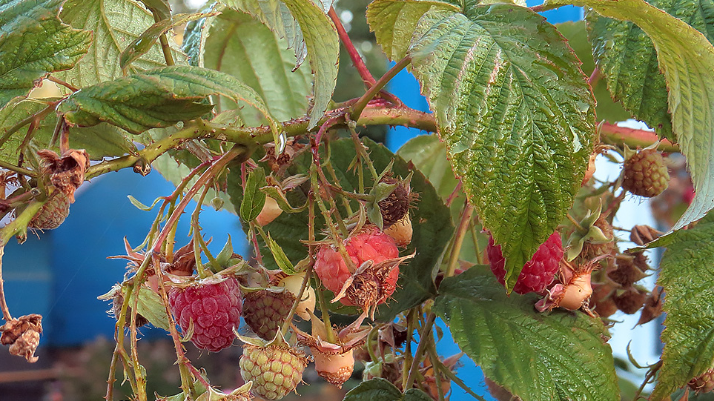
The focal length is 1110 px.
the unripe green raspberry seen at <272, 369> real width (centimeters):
1.5
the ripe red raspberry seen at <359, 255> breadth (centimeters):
2.0
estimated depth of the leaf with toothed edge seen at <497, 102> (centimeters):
24.2
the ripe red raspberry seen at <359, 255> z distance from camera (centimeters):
26.9
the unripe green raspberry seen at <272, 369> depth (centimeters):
26.8
